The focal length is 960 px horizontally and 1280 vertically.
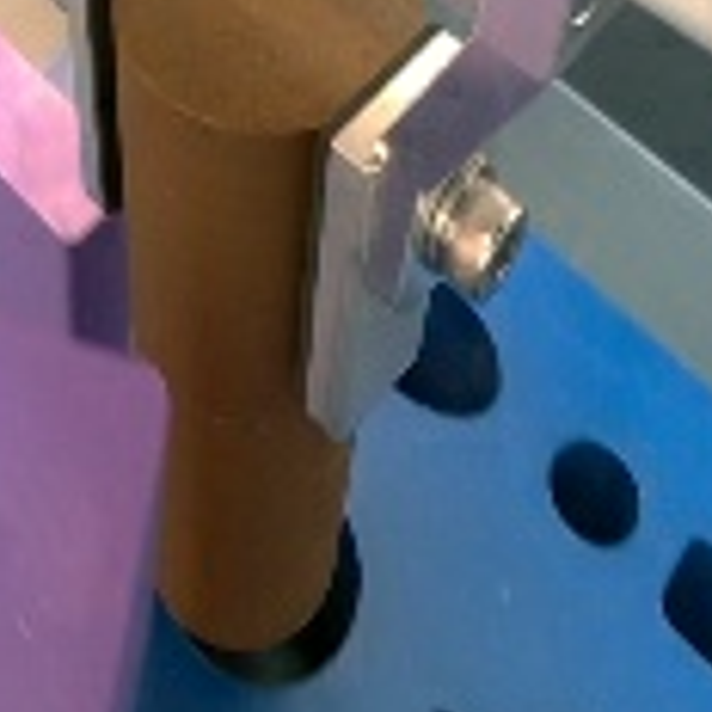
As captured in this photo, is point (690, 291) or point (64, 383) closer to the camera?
point (64, 383)

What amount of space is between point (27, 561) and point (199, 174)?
0.140 ft

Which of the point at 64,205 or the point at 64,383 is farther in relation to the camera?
the point at 64,205

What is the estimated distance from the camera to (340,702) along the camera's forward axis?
202 millimetres

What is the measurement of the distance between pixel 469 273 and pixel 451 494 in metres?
0.121

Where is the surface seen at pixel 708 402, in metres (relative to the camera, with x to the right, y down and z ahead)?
(0.089, 0.009, 0.262)

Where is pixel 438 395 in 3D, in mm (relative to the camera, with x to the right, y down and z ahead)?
(22, 9, 278)

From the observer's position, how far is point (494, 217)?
0.374ft

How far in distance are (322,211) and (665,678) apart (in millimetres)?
144

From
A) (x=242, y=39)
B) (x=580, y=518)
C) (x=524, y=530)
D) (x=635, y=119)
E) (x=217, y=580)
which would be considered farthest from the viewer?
(x=635, y=119)

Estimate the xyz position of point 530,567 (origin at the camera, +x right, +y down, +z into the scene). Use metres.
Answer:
(0.039, 0.037, 0.227)

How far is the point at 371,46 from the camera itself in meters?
0.124

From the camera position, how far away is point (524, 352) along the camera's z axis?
256 millimetres

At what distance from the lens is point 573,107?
0.383 metres

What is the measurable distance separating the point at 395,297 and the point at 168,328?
36 millimetres

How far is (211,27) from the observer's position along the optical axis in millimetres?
122

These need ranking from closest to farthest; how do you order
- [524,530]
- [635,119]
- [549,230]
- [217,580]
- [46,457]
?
1. [46,457]
2. [217,580]
3. [524,530]
4. [549,230]
5. [635,119]

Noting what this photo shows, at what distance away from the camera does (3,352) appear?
10.3cm

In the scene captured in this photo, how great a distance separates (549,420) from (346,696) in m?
0.079

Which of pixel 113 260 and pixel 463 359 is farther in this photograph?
pixel 463 359

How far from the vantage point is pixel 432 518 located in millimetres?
227

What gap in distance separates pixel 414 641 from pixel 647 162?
214 mm

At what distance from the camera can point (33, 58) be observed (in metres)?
0.337
